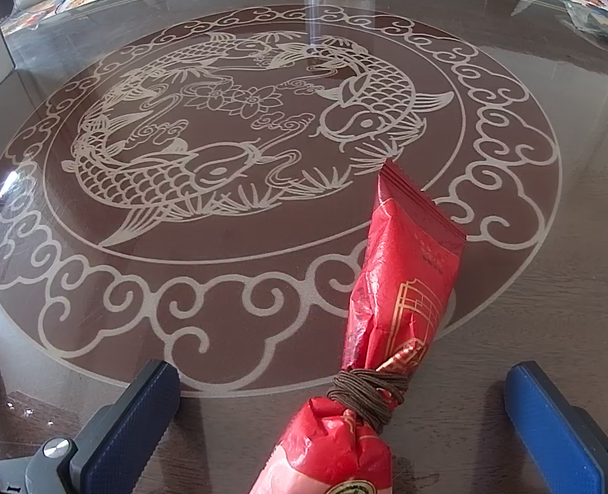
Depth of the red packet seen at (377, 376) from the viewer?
9.2cm
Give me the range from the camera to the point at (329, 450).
7.7cm
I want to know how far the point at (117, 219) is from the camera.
16.1cm
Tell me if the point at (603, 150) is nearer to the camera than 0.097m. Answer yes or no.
No
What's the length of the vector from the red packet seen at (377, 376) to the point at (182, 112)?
18.3cm
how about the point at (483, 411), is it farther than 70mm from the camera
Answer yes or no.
Yes
